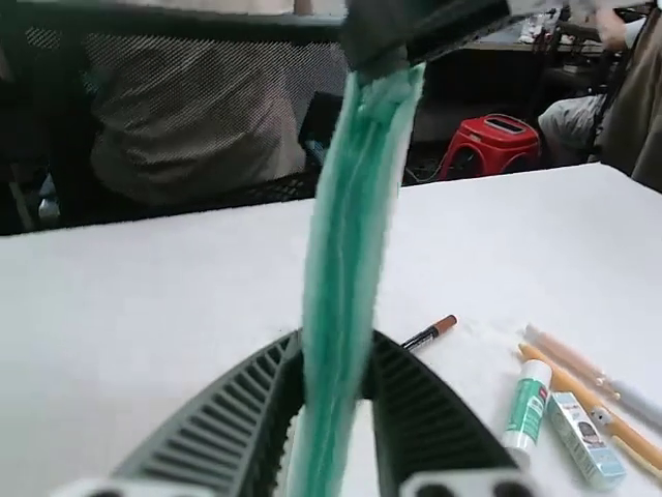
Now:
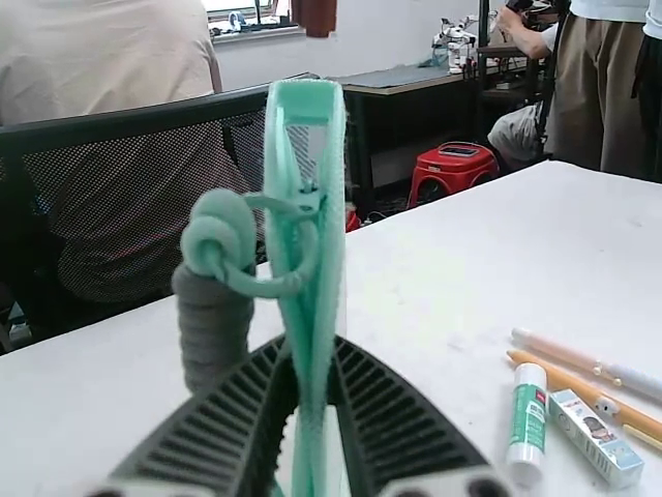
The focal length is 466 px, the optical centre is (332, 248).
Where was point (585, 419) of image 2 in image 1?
[580, 424]
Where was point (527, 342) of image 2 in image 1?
[539, 340]
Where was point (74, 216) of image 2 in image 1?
[122, 109]
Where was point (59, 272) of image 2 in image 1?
[97, 160]
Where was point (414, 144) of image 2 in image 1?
[461, 107]
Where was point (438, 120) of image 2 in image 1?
[492, 88]
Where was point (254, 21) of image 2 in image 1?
out of view
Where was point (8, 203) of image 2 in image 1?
[61, 81]
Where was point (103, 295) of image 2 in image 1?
[134, 192]
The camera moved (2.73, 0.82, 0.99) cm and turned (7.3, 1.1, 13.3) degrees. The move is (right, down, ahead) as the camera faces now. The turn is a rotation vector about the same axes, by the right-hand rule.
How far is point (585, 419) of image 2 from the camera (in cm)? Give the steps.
Same point in image 1: (580, 424)
Lens distortion: small
Without the rotation = (580, 424) rotated by (-7.3, -1.1, -13.3) degrees = (623, 428)
Disparity in x = 623 − 585 = 38 px
Pixels from centre = 623 − 332 = 291 px
Depth = (focal length × move right − pixels from centre × move ahead) / disparity = (466 × 2.73 − 291 × 0.99) / 38 = (1272.18 − 288.09) / 38 = 984.09 / 38 = 25.9 cm
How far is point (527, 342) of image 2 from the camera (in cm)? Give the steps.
Same point in image 1: (539, 340)
Lens distortion: small
Without the rotation = (539, 340) rotated by (-7.3, -1.1, -13.3) degrees = (557, 351)
Disparity in x = 557 − 527 = 30 px
Pixels from centre = 557 − 332 = 225 px
Depth = (focal length × move right − pixels from centre × move ahead) / disparity = (466 × 2.73 − 225 × 0.99) / 30 = (1272.18 − 222.75) / 30 = 1049.43 / 30 = 35.0 cm
